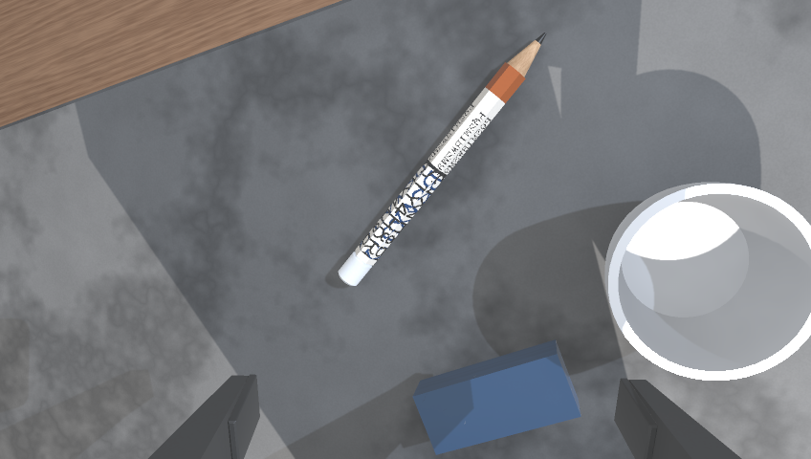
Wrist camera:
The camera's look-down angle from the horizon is 75 deg.
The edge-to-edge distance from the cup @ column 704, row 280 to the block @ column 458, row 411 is 0.029 metres.
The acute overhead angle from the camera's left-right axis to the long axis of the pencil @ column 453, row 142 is 51 deg.
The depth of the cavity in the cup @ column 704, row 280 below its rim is 0.037 metres.
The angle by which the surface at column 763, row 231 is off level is 76 deg.
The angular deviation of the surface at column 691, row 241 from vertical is 90 deg.
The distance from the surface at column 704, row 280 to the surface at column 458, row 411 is 0.106 metres.
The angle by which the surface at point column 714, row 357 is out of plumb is 4 deg.
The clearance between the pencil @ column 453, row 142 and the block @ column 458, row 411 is 0.050 metres.
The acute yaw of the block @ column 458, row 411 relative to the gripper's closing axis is 23 deg.
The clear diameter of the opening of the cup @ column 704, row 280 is 0.056 metres.
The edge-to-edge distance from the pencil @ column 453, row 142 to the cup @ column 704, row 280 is 0.061 metres.
